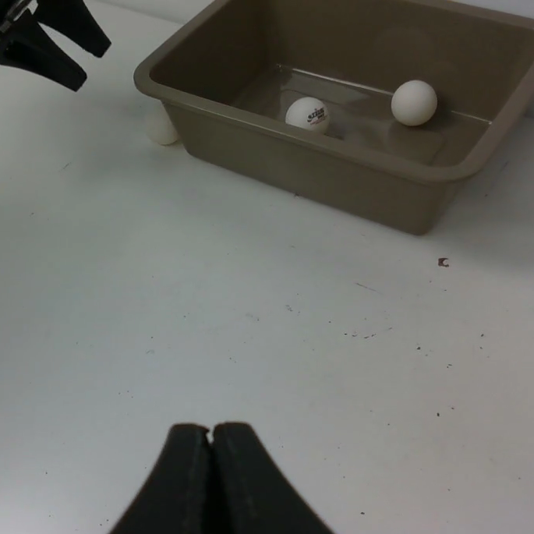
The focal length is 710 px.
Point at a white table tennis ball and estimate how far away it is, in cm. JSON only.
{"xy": [412, 102], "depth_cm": 64.2}
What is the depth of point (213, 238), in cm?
60.5
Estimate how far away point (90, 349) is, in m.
0.544
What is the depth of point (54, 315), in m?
0.571
